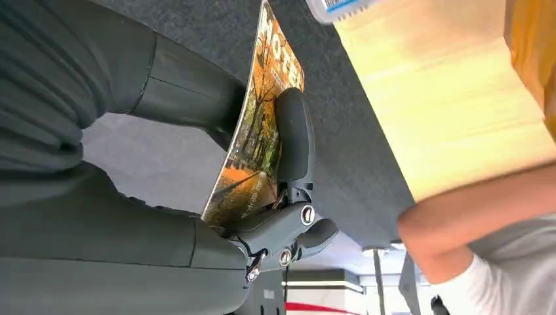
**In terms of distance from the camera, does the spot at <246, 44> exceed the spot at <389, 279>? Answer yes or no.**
no

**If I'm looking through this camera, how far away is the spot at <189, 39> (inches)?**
approx. 43.6 inches

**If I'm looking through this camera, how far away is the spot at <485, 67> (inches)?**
approx. 10.2 inches

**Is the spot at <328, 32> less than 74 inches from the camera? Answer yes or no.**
yes

